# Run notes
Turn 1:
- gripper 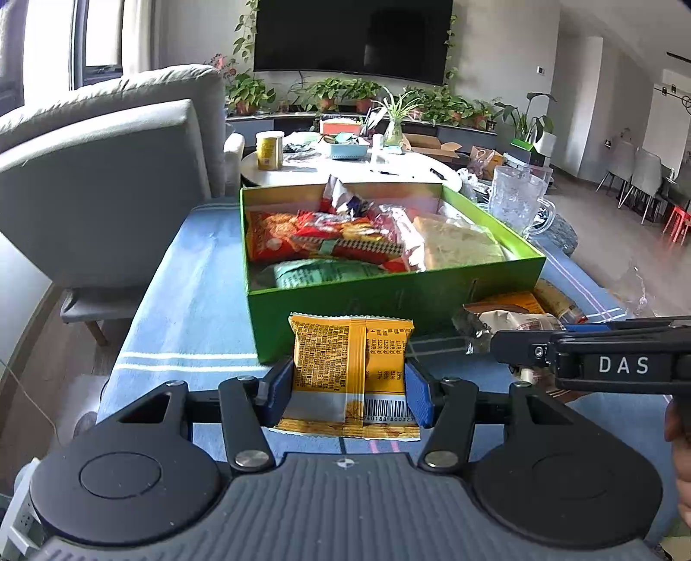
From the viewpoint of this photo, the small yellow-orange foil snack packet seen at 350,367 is 13.4 centimeters away.
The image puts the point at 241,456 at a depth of 6.2 centimeters.
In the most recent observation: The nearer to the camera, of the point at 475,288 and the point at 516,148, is the point at 475,288.
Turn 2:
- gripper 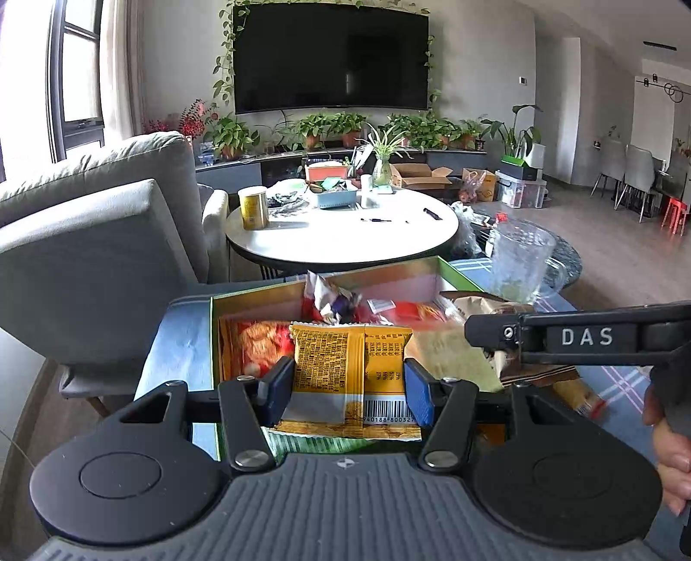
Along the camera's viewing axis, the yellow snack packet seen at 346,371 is 13.3 centimeters out.
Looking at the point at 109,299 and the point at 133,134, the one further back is the point at 133,134.
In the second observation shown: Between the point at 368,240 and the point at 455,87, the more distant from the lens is the point at 455,87.
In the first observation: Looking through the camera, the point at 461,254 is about 28.6 centimeters away.
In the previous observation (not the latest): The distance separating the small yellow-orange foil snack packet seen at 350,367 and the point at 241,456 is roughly 7.6 centimeters.
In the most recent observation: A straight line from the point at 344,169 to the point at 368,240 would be 54.1 centimeters long.
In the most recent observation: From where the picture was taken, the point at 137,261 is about 44.3 centimeters away.
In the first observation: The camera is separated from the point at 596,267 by 162.8 centimeters.
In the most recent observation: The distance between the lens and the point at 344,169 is 122.6 centimeters.
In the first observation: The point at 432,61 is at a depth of 217.0 centimeters.
